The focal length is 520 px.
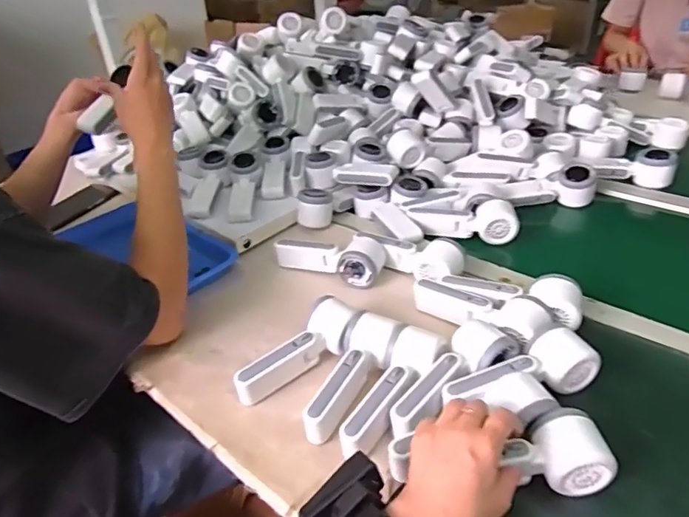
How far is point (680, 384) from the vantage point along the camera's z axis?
57.0 centimetres

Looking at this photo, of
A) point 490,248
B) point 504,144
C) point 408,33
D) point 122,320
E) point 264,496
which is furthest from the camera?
point 408,33

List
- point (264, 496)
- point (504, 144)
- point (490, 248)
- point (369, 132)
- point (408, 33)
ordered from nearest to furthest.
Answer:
point (264, 496) < point (490, 248) < point (504, 144) < point (369, 132) < point (408, 33)

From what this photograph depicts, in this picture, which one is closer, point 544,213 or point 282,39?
point 544,213

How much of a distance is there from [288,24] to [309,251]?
0.698m

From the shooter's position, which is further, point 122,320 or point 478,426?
point 122,320

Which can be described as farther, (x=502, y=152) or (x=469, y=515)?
(x=502, y=152)

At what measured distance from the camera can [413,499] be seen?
394 mm

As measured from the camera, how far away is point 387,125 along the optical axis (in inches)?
41.28

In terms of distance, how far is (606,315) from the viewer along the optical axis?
26.09 inches

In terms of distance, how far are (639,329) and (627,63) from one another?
110.1cm

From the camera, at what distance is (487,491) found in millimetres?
398

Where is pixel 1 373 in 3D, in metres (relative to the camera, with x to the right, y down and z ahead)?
(-0.342, 0.115, 0.513)

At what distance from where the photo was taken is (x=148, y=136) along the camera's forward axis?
0.680 m

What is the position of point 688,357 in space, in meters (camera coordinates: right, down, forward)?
(0.382, 0.110, 0.591)

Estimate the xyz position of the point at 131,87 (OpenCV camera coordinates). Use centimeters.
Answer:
(-29.2, -23.4, 70.7)

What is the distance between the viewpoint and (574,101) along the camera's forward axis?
40.05 inches

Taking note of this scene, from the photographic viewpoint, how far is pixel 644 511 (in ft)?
1.456

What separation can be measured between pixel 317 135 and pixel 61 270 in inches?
21.98

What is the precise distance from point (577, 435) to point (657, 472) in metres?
0.087

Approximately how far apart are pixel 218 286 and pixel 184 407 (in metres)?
0.242

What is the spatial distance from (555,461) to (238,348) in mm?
404

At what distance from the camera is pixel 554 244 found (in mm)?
919
